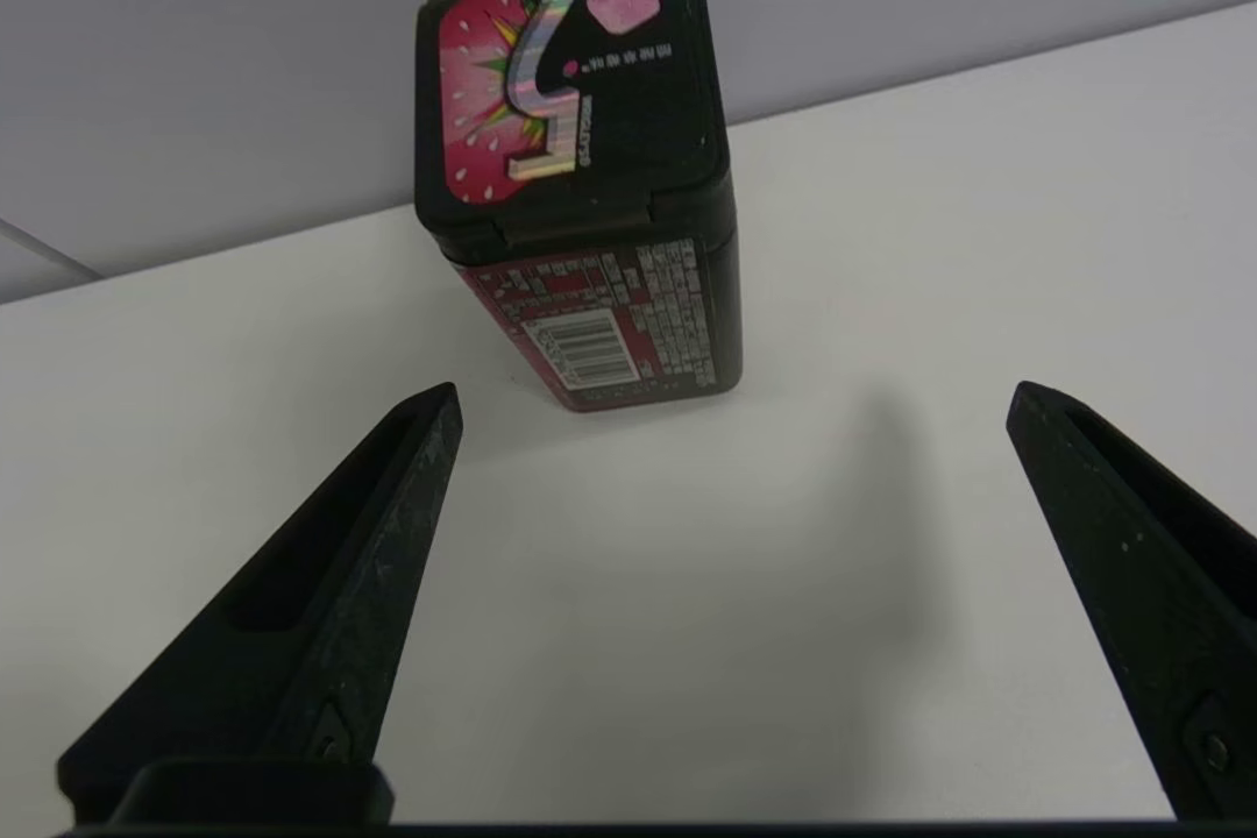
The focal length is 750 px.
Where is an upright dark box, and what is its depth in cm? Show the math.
Position in the image: (581, 210)
Edge pixels: (414, 210), (734, 196)
Apparent span = sqrt((734 - 414)^2 + (210 - 196)^2) = 320 px
Real span: about 4.2 cm
Distance from the camera = focal length * real span / apparent span = 750 * 4.2 / 320 = 9.8 cm
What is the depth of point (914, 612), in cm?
16.1
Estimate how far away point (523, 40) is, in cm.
10.3
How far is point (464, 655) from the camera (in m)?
0.17
